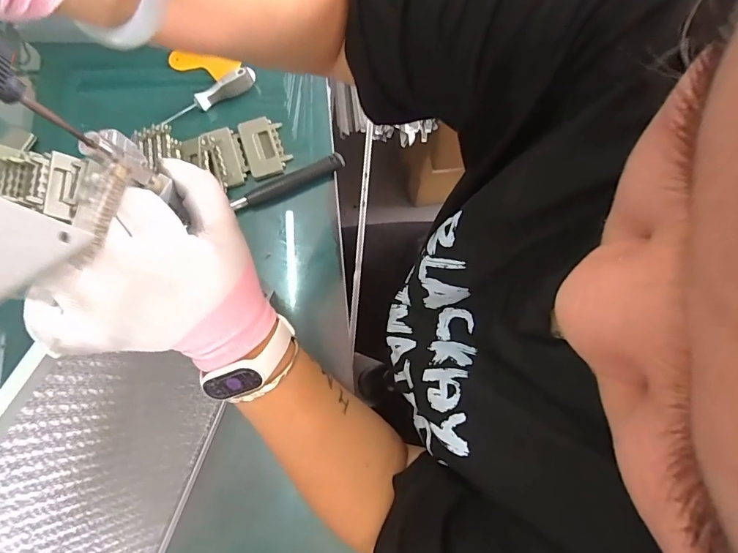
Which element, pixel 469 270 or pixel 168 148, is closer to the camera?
pixel 469 270

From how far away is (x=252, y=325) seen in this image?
282 mm

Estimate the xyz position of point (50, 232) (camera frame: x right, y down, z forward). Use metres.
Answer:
(-0.125, -0.017, 0.166)

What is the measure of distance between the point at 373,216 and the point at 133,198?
3.539ft

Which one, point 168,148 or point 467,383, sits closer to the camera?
point 467,383

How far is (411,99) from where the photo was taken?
30.9 centimetres

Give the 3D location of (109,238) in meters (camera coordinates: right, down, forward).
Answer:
(-0.134, -0.020, 0.218)

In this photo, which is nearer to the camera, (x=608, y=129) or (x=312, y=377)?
(x=608, y=129)

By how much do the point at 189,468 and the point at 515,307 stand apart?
379 millimetres

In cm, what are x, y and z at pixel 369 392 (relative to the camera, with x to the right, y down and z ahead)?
(0.1, 30.8, 112.0)

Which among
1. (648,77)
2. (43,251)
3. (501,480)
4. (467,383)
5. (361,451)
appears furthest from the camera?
(361,451)

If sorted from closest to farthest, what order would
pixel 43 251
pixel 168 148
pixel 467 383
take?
pixel 43 251 → pixel 467 383 → pixel 168 148

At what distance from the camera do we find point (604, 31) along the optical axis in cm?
20.6

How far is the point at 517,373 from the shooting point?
27.7 centimetres

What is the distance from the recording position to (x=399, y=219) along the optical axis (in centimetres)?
130.7

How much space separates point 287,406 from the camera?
31.0cm

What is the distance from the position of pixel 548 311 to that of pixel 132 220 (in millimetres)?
248

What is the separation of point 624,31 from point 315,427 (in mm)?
304

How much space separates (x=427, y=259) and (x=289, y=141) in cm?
57.0

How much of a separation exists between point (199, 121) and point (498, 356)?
0.523 meters

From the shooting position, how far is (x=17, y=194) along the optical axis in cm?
50.2

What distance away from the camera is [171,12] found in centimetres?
20.6

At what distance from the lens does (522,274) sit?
10.67 inches
